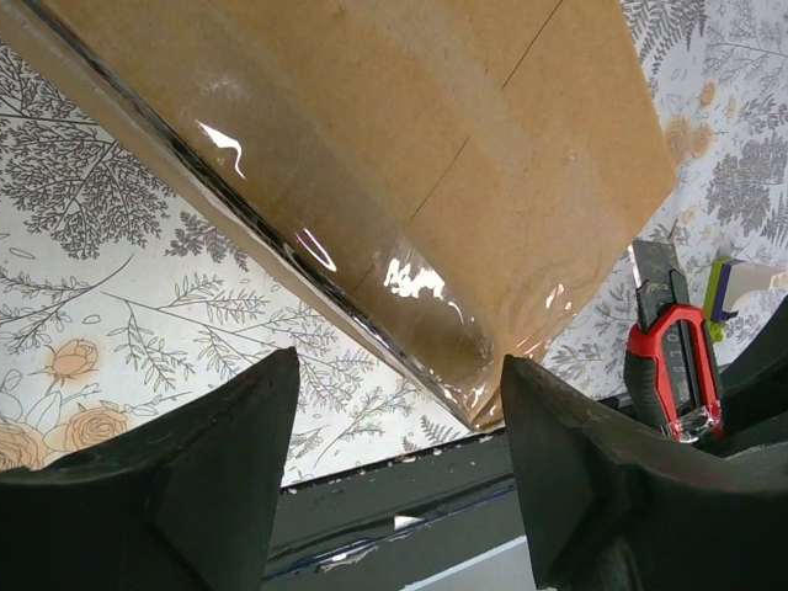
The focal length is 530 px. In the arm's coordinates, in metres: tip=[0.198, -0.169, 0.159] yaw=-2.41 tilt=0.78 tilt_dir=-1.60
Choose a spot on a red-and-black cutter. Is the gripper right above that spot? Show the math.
Red-and-black cutter: at (671, 376)
Going straight down, the gripper lands at: (399, 367)
Offset right in the picture ≈ 0.110 m
Offset up in the picture ≈ -0.026 m
Picture right, in the arm's axes = (cos(yaw), sin(yaw)) = (cos(-2.41), sin(-2.41)) = (-0.744, -0.668)
Picture up, in the arm's axes = (-sin(yaw), cos(yaw)) = (0.668, -0.744)
Move = offset right · picture right + offset up · picture up = 0.110 · (-0.744, -0.668) + (-0.026) · (0.668, -0.744) = (-0.099, -0.054) m
Goal = tip + move = (0.198, -0.169) + (-0.099, -0.054) = (0.099, -0.223) m
Distance to move = √((-0.099)² + (-0.054)²) = 0.113 m
Lined up (within 0.02 m)? 0.113 ≥ 0.02, so no
